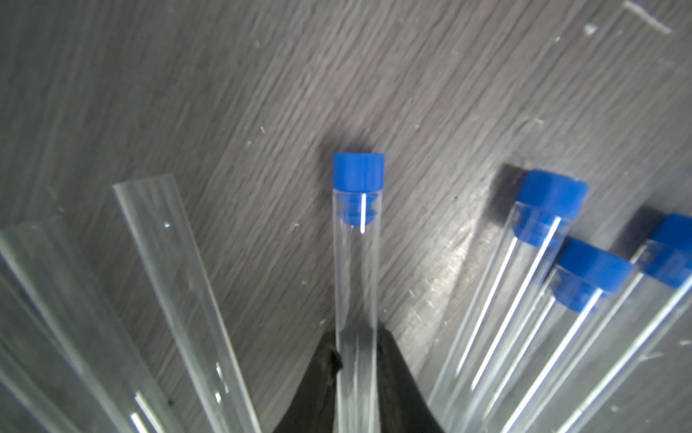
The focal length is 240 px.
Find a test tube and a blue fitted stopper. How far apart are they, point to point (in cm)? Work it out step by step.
Test tube: pixel (359, 169), depth ≈ 7.0 cm
Blue fitted stopper: pixel (597, 269), depth ≈ 7.5 cm
Gap in the image plane ≈ 7.9 cm
Depth gap = 7.5 - 7.0 = 0.5 cm
Total distance = sqrt(gap in the image plane^2 + depth gap^2) = sqrt(7.9^2 + 0.5^2) = 7.9 cm
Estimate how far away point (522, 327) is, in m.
0.093
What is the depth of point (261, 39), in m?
0.073
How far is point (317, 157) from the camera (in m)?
0.080
